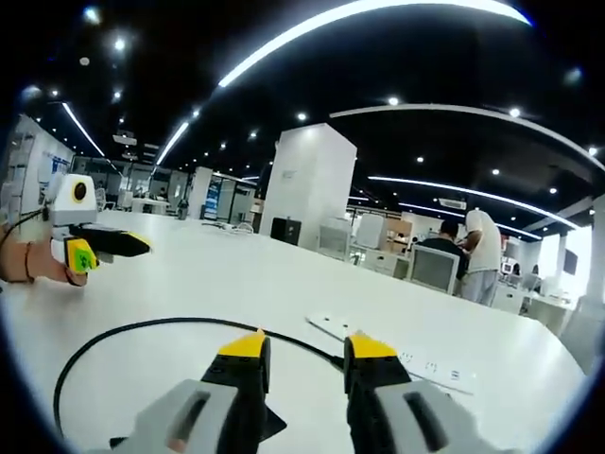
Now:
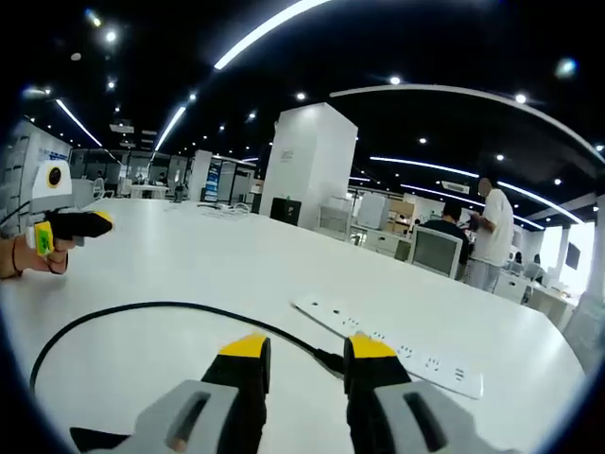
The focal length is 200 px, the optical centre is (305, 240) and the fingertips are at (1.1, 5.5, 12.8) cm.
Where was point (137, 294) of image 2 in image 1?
[155, 310]
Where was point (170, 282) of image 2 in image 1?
[186, 299]
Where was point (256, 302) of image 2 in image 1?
[267, 315]
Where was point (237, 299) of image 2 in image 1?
[248, 313]
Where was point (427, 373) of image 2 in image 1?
[426, 374]
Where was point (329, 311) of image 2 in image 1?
[339, 326]
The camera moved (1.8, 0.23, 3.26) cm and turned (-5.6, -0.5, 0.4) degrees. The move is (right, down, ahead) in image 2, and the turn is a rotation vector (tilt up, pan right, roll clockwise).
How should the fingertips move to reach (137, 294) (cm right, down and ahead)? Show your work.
Same point in image 1: (155, 310)
Lens distortion: too large to triangulate
Estimated depth: about 18.6 cm
Right of the camera: about -22.1 cm
Down from the camera: about 7.1 cm
Offset = (right, down, depth) - fingertips = (-22.1, 7.1, 18.6) - (1.1, 5.5, 12.8) = (-23.2, 1.6, 5.8) cm
Between the fingers? no
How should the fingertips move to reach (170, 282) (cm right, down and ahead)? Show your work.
Same point in image 1: (186, 299)
Lens distortion: too large to triangulate
Estimated depth: about 24.6 cm
Right of the camera: about -20.3 cm
Down from the camera: about 6.3 cm
Offset = (right, down, depth) - fingertips = (-20.3, 6.3, 24.6) - (1.1, 5.5, 12.8) = (-21.4, 0.8, 11.8) cm
Between the fingers? no
